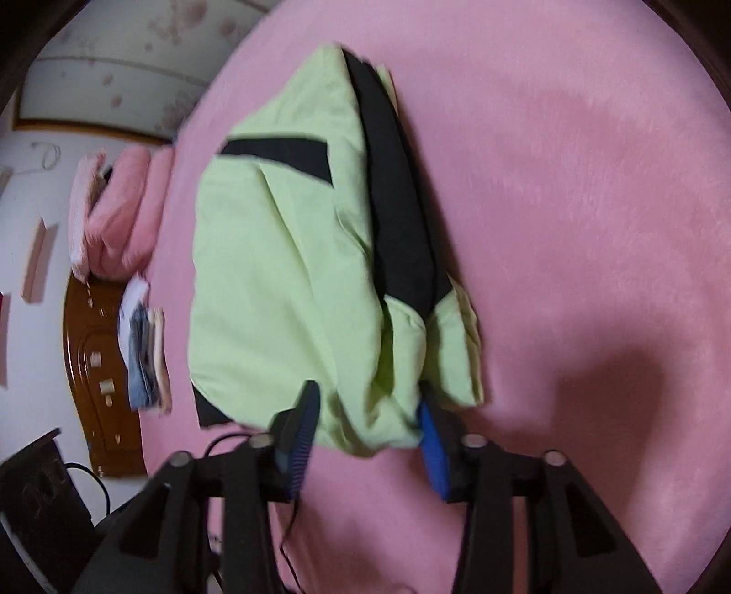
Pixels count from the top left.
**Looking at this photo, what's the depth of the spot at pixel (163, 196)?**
Somewhere near 98.1 centimetres.

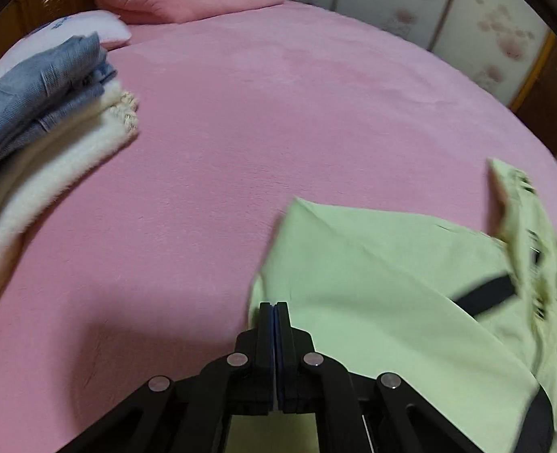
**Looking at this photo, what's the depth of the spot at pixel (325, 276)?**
Somewhere near 12.0 centimetres.

